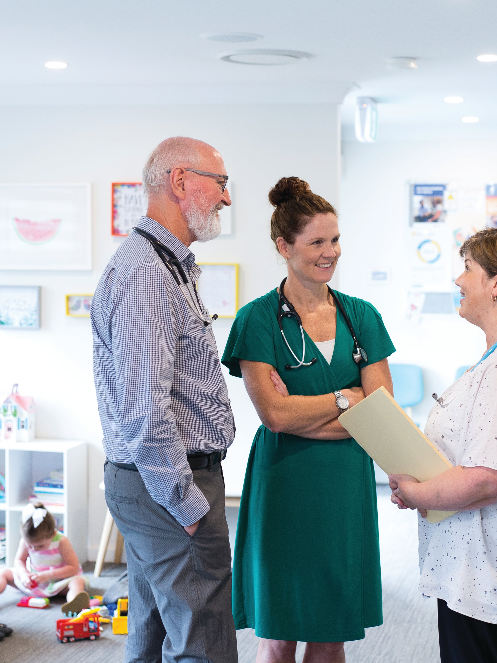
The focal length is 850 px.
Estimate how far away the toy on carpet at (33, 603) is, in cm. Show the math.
Edges: (19, 601), (50, 603)
Real size: about 13.8 cm
Size in the image = sqrt((50 - 19)^2 + (603 - 601)^2) = 31 px
Distance = focal length * real size / size in the image = 850 * 13.8 / 31 = 378.4 cm
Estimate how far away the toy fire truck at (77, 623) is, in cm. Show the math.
Edges: (56, 624), (100, 624)
Real size: about 17.6 cm
Size in the image = 100 - 56 = 44 px
Distance = focal length * real size / size in the image = 850 * 17.6 / 44 = 340.0 cm
